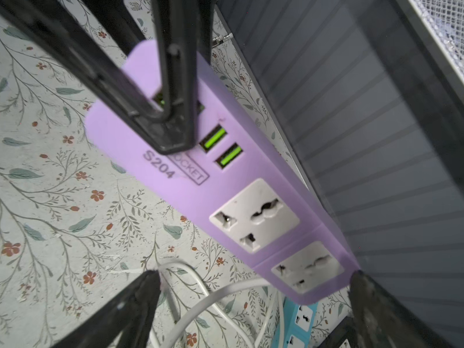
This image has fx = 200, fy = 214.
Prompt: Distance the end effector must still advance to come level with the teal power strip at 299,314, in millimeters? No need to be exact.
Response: 145

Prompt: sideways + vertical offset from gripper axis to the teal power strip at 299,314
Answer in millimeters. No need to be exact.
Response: 75 right, 286 down

